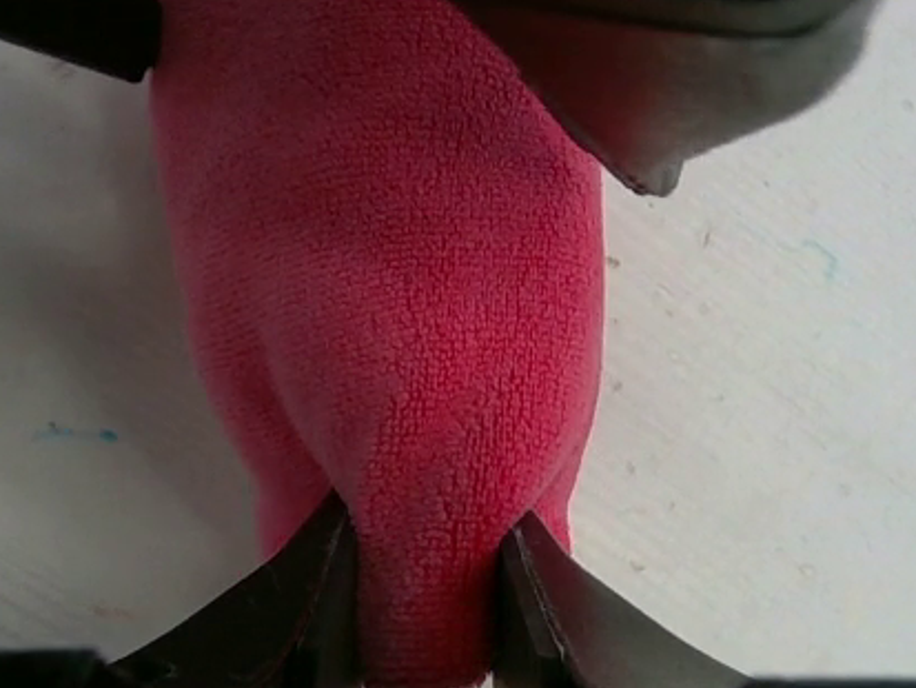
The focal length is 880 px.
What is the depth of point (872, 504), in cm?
23.5
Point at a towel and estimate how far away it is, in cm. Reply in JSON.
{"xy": [387, 209], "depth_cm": 13.0}
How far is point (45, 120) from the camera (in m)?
0.18
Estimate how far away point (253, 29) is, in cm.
14.1
